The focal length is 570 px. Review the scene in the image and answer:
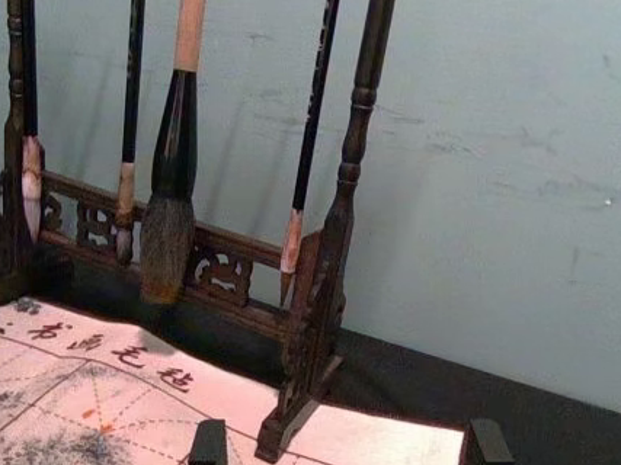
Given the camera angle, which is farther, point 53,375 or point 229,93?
point 229,93

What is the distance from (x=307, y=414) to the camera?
352 millimetres

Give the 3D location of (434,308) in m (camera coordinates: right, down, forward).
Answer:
(0.097, 0.060, 0.447)

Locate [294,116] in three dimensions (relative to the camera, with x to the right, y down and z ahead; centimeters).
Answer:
(-1.2, -9.1, 45.6)

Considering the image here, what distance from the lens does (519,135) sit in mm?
397

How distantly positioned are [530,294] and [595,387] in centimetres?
8.7

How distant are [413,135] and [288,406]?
214 mm

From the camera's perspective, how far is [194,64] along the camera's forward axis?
1.045ft

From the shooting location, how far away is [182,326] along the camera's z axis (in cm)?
43.7

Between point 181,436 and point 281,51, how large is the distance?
28.9cm

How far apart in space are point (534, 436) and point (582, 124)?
21.2cm

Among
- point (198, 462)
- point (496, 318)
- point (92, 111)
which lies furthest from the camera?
point (92, 111)

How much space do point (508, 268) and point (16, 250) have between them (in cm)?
36.6

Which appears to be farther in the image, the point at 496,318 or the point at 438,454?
the point at 496,318

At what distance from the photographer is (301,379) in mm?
331

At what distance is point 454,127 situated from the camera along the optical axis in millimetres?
410

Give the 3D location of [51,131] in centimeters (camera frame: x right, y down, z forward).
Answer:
(-24.2, -9.4, 54.3)

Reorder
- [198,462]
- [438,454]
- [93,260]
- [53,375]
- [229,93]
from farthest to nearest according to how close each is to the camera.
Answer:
[229,93], [93,260], [53,375], [438,454], [198,462]

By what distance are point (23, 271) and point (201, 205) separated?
149 millimetres

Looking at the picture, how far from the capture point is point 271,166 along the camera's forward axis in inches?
18.59

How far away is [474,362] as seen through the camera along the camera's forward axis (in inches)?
17.51

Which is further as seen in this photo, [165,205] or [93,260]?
[93,260]

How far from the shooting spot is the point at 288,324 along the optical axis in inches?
13.30
